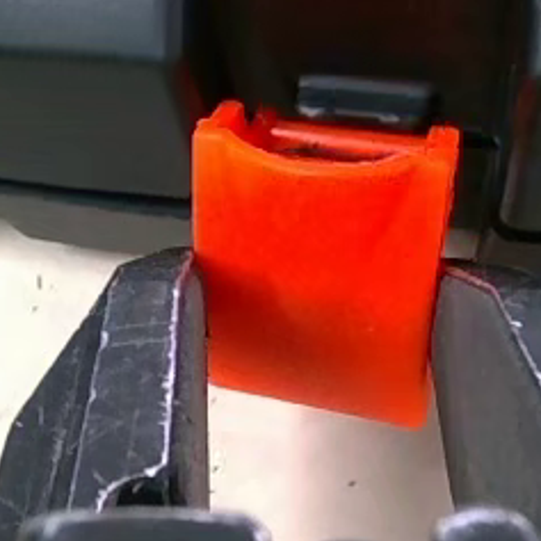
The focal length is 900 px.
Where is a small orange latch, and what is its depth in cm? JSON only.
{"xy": [320, 222], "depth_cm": 9.6}
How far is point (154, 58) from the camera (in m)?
0.095
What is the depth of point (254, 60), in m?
0.105
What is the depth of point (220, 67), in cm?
10.5
